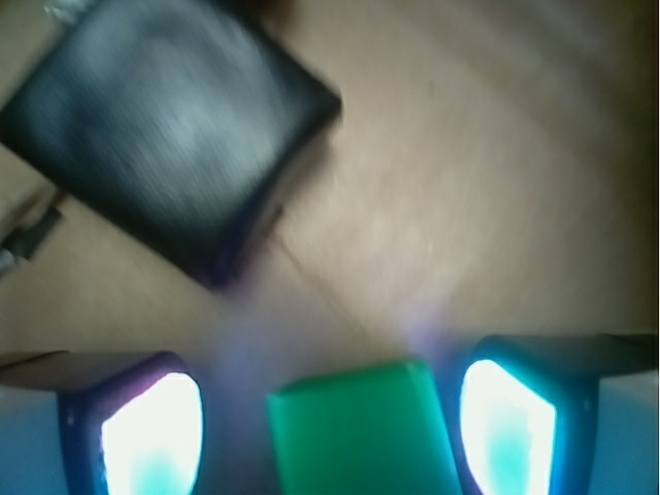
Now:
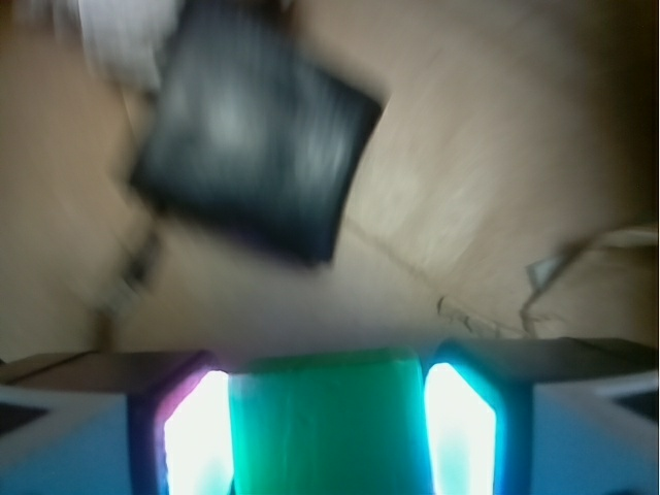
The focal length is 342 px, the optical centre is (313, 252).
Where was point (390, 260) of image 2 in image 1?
[327, 308]
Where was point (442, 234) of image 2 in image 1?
[400, 292]
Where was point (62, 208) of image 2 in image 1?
out of view
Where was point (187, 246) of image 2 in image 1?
[91, 230]
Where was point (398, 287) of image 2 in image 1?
[329, 345]
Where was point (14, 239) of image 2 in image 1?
out of view
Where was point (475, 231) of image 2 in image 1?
[444, 298]
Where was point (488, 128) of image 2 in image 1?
[482, 176]
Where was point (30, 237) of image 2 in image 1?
out of view
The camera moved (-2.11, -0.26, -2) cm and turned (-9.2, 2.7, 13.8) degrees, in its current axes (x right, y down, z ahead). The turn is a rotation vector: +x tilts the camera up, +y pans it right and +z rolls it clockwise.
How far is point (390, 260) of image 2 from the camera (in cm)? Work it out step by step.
Match in image 1: (327, 308)
Lens distortion: small
Corrected for the turn = (327, 308) rotated by (9.2, -2.7, -13.8) degrees = (317, 250)
Parallax in x = 317 - 390 = -73 px
Pixels from centre = 317 - 313 = 4 px
Depth = (focal length × move right - pixels from centre × move ahead) / parallax = (342 × (-2.11) - 4 × (-2)) / (-73) = (-721.62 - (-8)) / (-73) = -713.62 / (-73) = 9.8 cm
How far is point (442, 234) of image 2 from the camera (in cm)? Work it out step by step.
Match in image 1: (400, 292)
Lens distortion: small
Corrected for the turn = (400, 292) rotated by (9.2, -2.7, -13.8) degrees = (383, 218)
Parallax in x = 383 - 442 = -59 px
Pixels from centre = 383 - 313 = 70 px
Depth = (focal length × move right - pixels from centre × move ahead) / parallax = (342 × (-2.11) - 70 × (-2)) / (-59) = (-721.62 - (-140)) / (-59) = -581.62 / (-59) = 9.9 cm
